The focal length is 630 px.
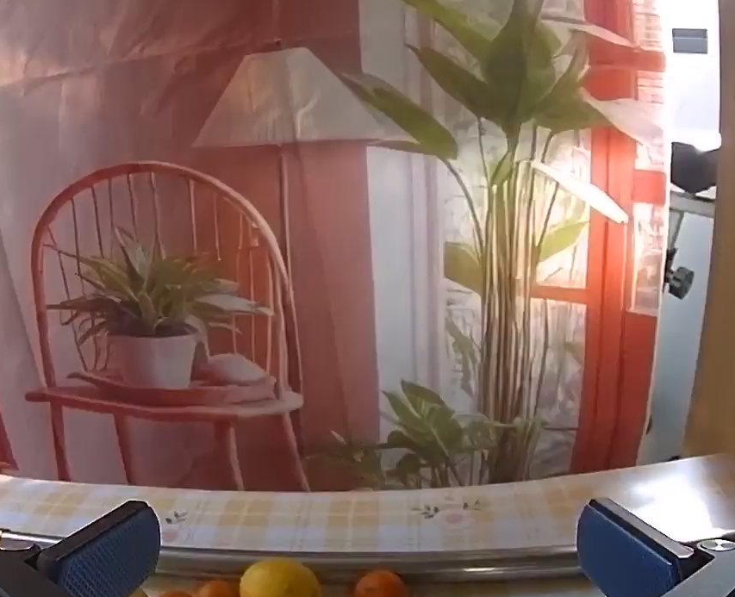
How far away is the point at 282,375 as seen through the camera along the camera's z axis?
2.981 feet

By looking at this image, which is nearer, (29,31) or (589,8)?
(589,8)

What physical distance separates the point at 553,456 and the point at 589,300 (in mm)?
234

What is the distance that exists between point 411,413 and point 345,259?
23.9 centimetres

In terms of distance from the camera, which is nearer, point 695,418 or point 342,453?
point 695,418

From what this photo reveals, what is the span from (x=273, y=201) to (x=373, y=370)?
26.9cm

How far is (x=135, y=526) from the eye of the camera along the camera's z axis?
0.119 meters

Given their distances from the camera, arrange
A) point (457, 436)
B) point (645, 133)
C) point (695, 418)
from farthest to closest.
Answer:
1. point (457, 436)
2. point (645, 133)
3. point (695, 418)

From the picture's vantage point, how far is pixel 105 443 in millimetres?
974

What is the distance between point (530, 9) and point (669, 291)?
548 millimetres

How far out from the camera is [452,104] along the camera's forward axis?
76.6cm

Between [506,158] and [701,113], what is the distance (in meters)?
0.359

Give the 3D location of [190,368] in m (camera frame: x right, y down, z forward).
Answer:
(-0.257, 0.099, 0.913)

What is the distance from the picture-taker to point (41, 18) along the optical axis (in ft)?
2.531

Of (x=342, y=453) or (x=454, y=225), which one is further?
(x=342, y=453)

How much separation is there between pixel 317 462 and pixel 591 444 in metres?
0.405

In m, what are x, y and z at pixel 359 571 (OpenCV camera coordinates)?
(-0.006, 0.216, 0.481)

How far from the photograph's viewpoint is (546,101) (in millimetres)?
750

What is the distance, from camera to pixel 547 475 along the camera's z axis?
883 millimetres

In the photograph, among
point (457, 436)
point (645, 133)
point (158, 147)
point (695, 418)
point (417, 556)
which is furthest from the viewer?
point (457, 436)

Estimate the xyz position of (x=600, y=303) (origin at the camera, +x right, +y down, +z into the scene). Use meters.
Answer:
(0.306, 0.003, 0.815)

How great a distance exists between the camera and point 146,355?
91.6cm

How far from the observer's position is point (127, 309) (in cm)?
89.4
